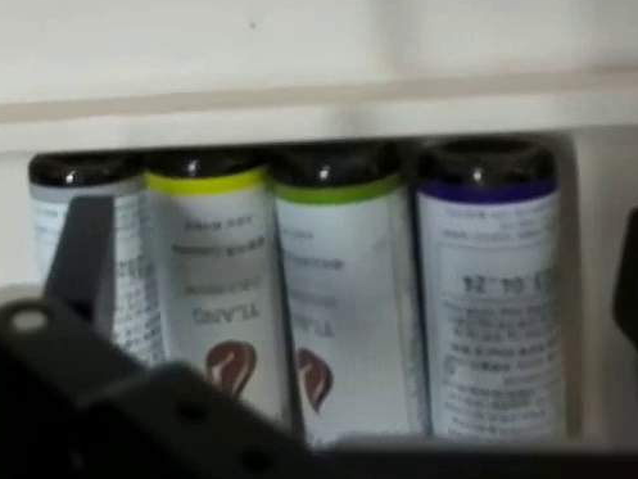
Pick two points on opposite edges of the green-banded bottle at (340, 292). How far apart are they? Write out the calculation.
True span ≈ 2.4 cm
Edge pixels: (286, 298), (415, 286)
Span in the image = √((415 - 286)² + (298 - 286)²) = 130 px
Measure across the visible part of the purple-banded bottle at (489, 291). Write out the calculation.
True span ≈ 2.3 cm
Edge pixels: (423, 294), (559, 289)
Span in the image = √((559 - 423)² + (294 - 289)²) = 136 px
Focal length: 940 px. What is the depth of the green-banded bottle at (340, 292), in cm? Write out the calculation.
Depth = focal length · true span / span in the image = 940 · 2.4 / 130 = 17.4 cm
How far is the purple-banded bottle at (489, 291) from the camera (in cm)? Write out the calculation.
Depth = focal length · true span / span in the image = 940 · 2.3 / 136 = 15.9 cm
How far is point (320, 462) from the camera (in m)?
0.086
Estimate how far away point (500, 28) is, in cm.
17.5
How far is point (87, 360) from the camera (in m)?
0.107
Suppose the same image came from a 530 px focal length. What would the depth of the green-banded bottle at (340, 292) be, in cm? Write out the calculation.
Depth = focal length · true span / span in the image = 530 · 2.4 / 130 = 9.8 cm
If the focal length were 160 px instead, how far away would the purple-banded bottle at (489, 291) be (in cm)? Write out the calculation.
Depth = focal length · true span / span in the image = 160 · 2.3 / 136 = 2.7 cm
